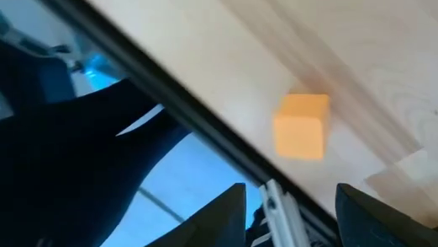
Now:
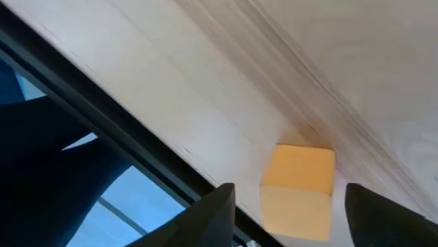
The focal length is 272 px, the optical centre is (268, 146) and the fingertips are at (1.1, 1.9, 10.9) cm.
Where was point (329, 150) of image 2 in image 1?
[324, 95]
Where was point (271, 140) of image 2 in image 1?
[282, 91]
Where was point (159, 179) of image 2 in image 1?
[207, 137]
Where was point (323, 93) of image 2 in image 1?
[318, 50]
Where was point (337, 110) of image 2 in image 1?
[329, 62]
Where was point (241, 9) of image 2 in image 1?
out of view
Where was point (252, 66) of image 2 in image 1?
[265, 33]
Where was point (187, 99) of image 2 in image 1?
[221, 64]
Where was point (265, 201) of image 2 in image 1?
[275, 129]
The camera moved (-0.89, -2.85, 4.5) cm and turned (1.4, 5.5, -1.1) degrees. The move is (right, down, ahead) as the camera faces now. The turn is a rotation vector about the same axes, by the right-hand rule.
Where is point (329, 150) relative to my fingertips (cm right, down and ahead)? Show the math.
In image 1: (324, 95)
Lens distortion: small
Without the rotation = (324, 95) rotated by (-1.4, -5.5, 1.1) degrees = (298, 103)
Parallax in y = 103 - 150 = -47 px
Pixels from centre = 103 - 146 = -43 px
Depth = (focal length * move down - pixels from centre * move ahead) / parallax = (272 * (-2.85) - (-43) * 4.5) / (-47) = (-775.2 - (-193.5)) / (-47) = -581.7 / (-47) = 12.4 cm
Right of the camera = (x - centre x) * depth / focal length = (329 - 268) * 12.4 / 272 = 2.8 cm
Down from the camera = (y - centre y) * depth / focal length = (150 - 146) * 12.4 / 272 = 0.2 cm
From the fingertips = (right, down, depth) - fingertips = (2.8, 0.2, 12.4) - (1.1, 1.9, 10.9) = (1.7, -1.7, 1.5) cm
Between the fingers? no
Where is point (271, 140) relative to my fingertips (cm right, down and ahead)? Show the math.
In image 1: (282, 91)
Lens distortion: small
Without the rotation = (282, 91) rotated by (-1.4, -5.5, 1.1) degrees = (257, 98)
Parallax in y = 98 - 140 = -42 px
Pixels from centre = 98 - 146 = -48 px
Depth = (focal length * move down - pixels from centre * move ahead) / parallax = (272 * (-2.85) - (-48) * 4.5) / (-42) = (-775.2 - (-216)) / (-42) = -559.2 / (-42) = 13.3 cm
Right of the camera = (x - centre x) * depth / focal length = (271 - 268) * 13.3 / 272 = 0.1 cm
Down from the camera = (y - centre y) * depth / focal length = (140 - 146) * 13.3 / 272 = -0.3 cm
From the fingertips = (right, down, depth) - fingertips = (0.1, -0.3, 13.3) - (1.1, 1.9, 10.9) = (-1.0, -2.2, 2.4) cm
Between the fingers? no
